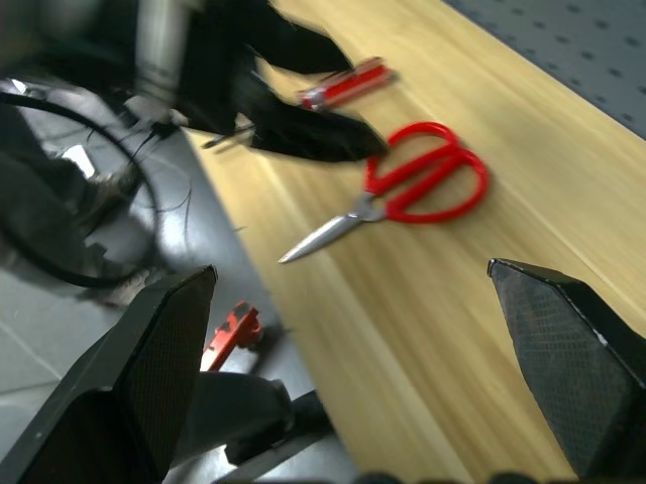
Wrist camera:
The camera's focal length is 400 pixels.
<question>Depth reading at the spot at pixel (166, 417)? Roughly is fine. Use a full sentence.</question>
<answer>Looking through the camera, the spot at pixel (166, 417) is about 7 centimetres away.</answer>
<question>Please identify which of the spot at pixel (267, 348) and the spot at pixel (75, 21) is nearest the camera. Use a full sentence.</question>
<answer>From the camera's viewpoint, the closer of the spot at pixel (267, 348) and the spot at pixel (75, 21) is the spot at pixel (75, 21).</answer>
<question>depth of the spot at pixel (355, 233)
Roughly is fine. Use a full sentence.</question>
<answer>From the lens, the spot at pixel (355, 233) is about 29 centimetres away.</answer>
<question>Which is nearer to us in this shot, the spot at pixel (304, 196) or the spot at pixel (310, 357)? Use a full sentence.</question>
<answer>From the camera's viewpoint, the closer of the spot at pixel (304, 196) and the spot at pixel (310, 357) is the spot at pixel (310, 357).</answer>
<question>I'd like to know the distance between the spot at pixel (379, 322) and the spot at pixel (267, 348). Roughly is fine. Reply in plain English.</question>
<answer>Straight-line distance, the spot at pixel (379, 322) to the spot at pixel (267, 348): 89 centimetres.</answer>
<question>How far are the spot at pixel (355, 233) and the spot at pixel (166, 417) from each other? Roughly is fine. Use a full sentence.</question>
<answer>The segment joining the spot at pixel (355, 233) and the spot at pixel (166, 417) has a length of 23 centimetres.</answer>
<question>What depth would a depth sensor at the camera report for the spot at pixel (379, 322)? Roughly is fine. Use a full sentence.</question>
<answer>The picture puts the spot at pixel (379, 322) at a depth of 26 centimetres.</answer>
